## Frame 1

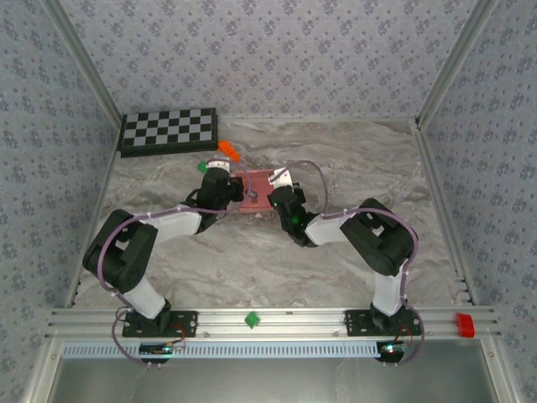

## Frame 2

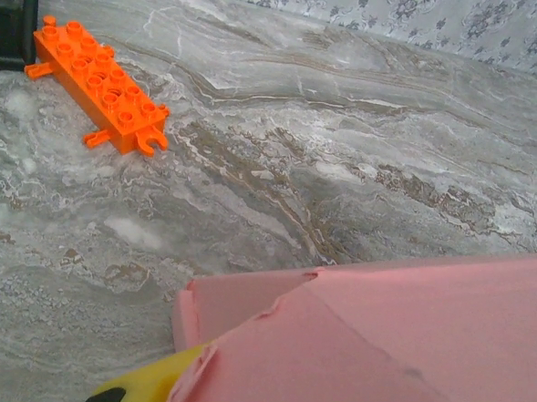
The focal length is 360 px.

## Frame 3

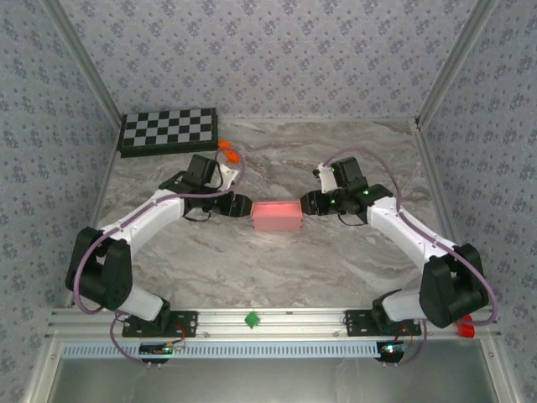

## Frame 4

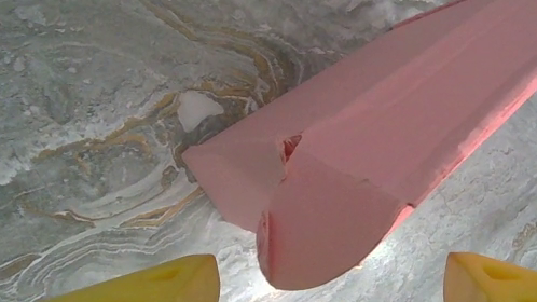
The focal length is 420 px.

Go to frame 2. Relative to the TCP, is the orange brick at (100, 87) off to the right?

no

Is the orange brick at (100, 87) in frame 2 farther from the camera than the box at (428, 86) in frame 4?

yes

